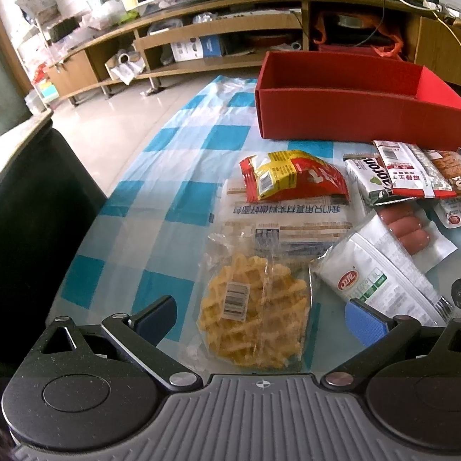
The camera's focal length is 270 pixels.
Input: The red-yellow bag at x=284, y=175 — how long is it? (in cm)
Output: 9.1 cm.
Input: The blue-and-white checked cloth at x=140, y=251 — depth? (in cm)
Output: 23.4 cm.
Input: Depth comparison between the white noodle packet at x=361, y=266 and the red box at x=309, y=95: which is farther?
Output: The red box.
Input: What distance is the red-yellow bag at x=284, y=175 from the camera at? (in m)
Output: 0.209 m.
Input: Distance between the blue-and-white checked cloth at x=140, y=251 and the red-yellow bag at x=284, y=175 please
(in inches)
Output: 5.9 in.
